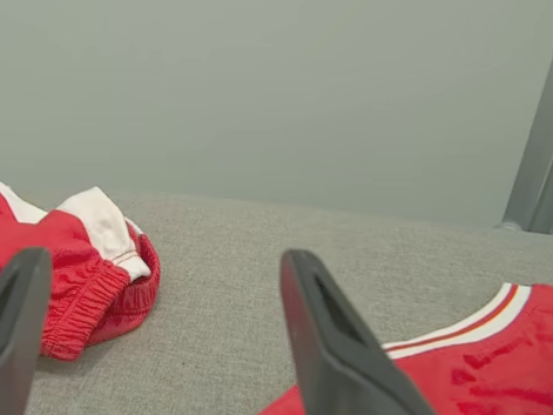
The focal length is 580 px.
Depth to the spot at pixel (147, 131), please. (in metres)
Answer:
0.769 metres
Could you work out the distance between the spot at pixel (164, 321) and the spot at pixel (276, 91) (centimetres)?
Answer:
47.3 centimetres
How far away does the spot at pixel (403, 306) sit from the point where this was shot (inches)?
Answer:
14.0 inches
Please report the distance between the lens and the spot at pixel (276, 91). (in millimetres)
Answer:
738 millimetres
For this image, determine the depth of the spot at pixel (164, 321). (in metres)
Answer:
0.317 metres
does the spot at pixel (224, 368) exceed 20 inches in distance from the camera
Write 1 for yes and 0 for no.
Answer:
0
